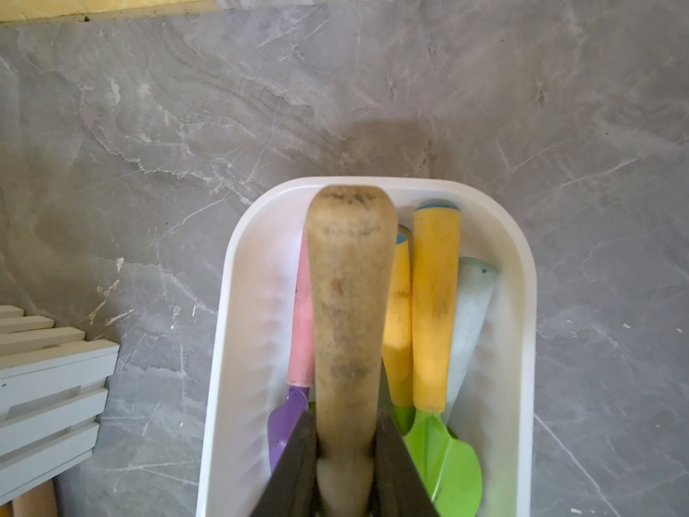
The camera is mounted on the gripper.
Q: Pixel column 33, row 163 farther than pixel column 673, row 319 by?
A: Roughly 9.0 cm.
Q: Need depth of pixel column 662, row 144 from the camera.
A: Roughly 19.9 cm.
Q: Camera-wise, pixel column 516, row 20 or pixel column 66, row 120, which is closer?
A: Pixel column 516, row 20.
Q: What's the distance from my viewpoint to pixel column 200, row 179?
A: Roughly 24.9 cm.
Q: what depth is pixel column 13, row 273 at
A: Roughly 27.0 cm.
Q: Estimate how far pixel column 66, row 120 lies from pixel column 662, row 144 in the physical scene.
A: Roughly 49.2 cm.
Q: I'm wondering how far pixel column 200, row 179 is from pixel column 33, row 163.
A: Roughly 18.3 cm.
